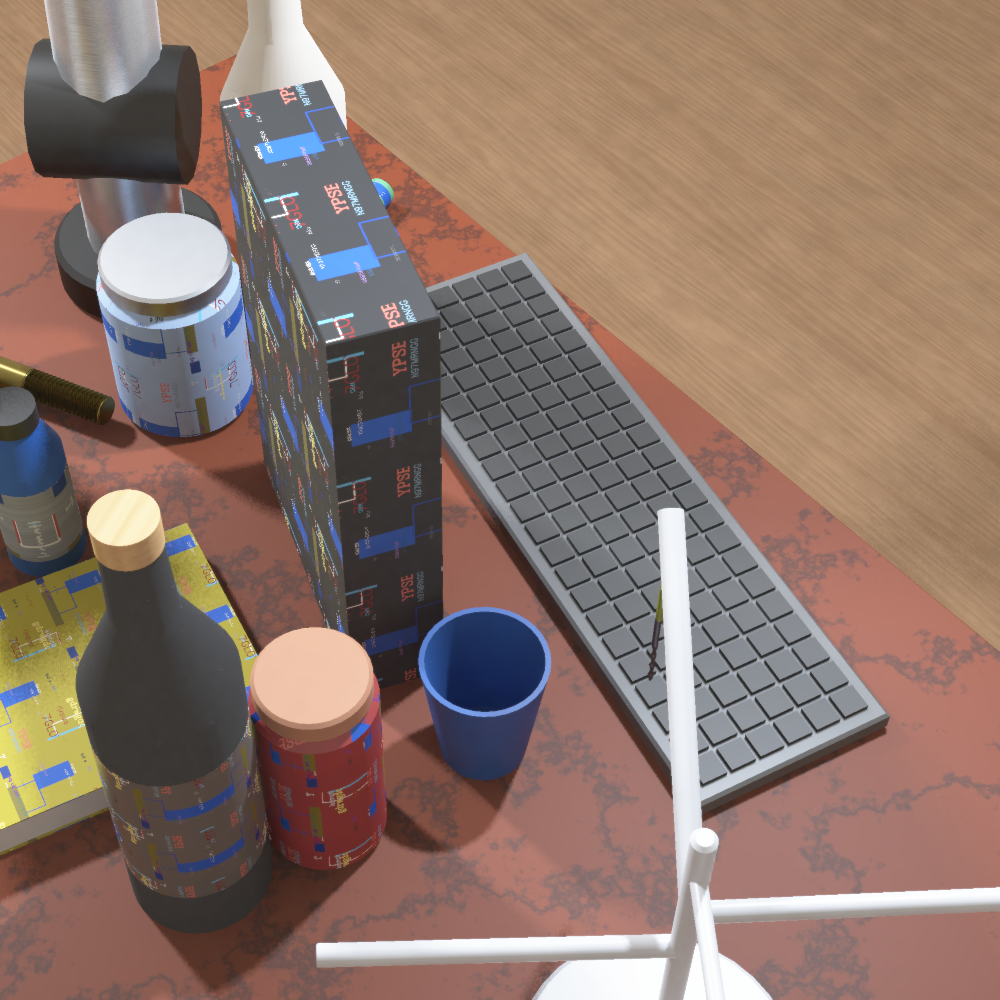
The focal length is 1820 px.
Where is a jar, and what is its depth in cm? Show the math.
Pixel: (319, 747)
Opposite edges: (257, 758), (382, 738)
Size in pixels = sqrt((382 - 257)**2 + (758 - 738)**2) = 127 px
Real size ~ 6.3 cm
Distance from the camera = focal length * real size / size in pixels = 1820 * 6.3 / 127 = 90.3 cm
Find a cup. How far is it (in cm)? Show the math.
Pixel: (484, 679)
Opposite edges: (470, 608), (513, 769)
Size in pixels = sqrt((513 - 470)**2 + (769 - 608)**2) = 167 px
Real size ~ 9.6 cm
Distance from the camera = focal length * real size / size in pixels = 1820 * 9.6 / 167 = 104.6 cm
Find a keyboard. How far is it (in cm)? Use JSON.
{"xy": [598, 537], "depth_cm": 111.7}
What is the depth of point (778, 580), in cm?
109.8
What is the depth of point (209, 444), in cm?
117.8
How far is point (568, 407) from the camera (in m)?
1.181
